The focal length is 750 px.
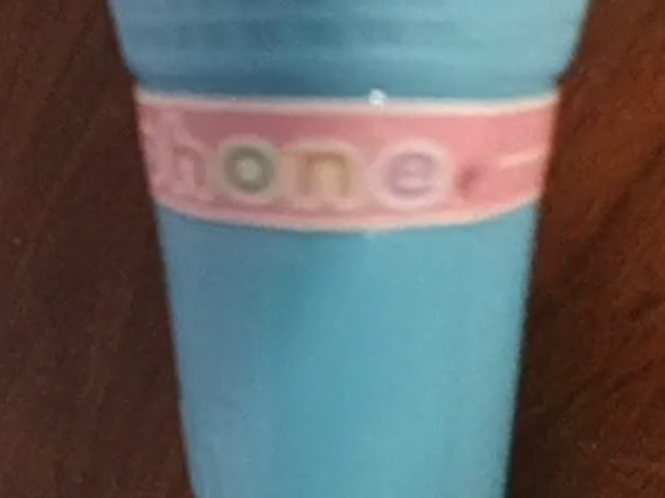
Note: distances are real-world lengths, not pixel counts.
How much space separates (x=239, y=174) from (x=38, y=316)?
85 millimetres

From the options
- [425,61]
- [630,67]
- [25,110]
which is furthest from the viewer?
[25,110]

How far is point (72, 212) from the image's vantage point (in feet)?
0.38

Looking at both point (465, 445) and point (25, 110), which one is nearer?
point (465, 445)

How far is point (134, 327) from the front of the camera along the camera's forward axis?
11.7 centimetres

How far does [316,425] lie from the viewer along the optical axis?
0.06m

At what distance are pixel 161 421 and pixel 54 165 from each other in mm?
45

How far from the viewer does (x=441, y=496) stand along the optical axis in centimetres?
6.6

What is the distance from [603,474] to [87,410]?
0.290 ft

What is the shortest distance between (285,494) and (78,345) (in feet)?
0.23

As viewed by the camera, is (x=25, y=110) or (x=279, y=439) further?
(x=25, y=110)

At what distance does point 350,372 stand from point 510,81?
1.05 inches

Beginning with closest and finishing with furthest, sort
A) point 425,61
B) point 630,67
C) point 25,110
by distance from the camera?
point 425,61 < point 630,67 < point 25,110

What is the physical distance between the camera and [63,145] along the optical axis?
115mm

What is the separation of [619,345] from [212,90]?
0.06 meters

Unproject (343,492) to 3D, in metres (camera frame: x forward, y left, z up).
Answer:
(0.065, -0.001, -0.022)

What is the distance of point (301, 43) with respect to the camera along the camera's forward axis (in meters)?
0.05

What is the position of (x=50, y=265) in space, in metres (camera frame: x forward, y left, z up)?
(0.123, 0.049, -0.003)

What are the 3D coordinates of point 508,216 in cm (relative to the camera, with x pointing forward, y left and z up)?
(6.1, -1.5, 0.3)

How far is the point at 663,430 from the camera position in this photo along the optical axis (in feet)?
0.27

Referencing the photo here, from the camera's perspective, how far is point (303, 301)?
6.0cm

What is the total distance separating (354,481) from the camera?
0.07 metres
